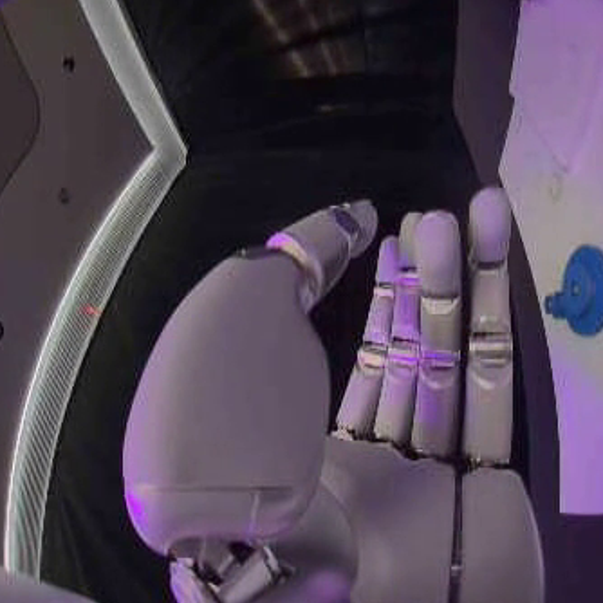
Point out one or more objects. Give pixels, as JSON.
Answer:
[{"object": "flat palm", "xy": [412, 405]}, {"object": "knob", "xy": [582, 291]}]

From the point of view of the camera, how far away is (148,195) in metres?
1.35

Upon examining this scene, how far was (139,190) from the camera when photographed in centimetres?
130.5

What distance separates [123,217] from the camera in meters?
1.26

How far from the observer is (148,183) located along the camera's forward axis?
1.34 metres
